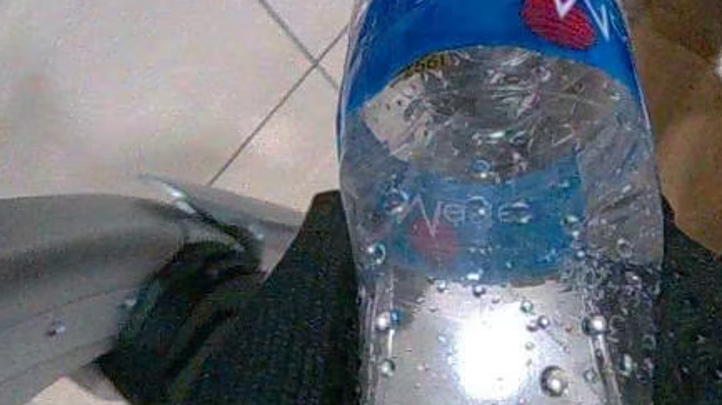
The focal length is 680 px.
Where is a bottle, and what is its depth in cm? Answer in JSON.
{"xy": [502, 199], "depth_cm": 7.4}
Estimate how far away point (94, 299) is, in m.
0.255
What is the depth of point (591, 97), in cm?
8.1
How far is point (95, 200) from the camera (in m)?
0.274
